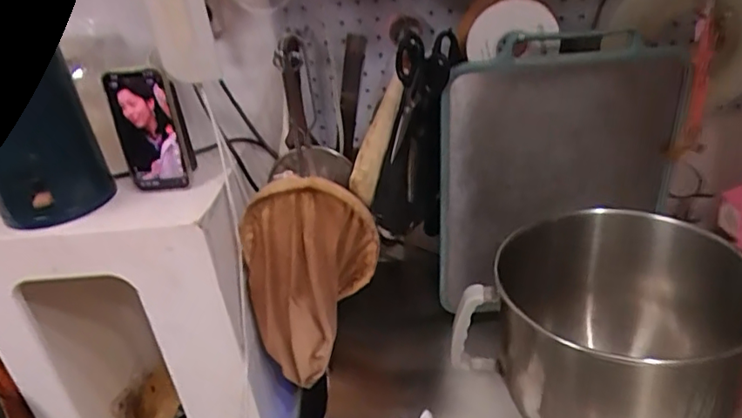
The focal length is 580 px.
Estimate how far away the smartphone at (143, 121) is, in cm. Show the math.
Opposite edges: (133, 70), (169, 188)
Real size parallel to the image plane ≈ 16.0 cm
Size in pixels = sqrt((169 - 133)^2 + (188 - 70)^2) = 123 px
Depth = focal length * real size / size in pixels = 580 * 16.0 / 123 = 75.4 cm
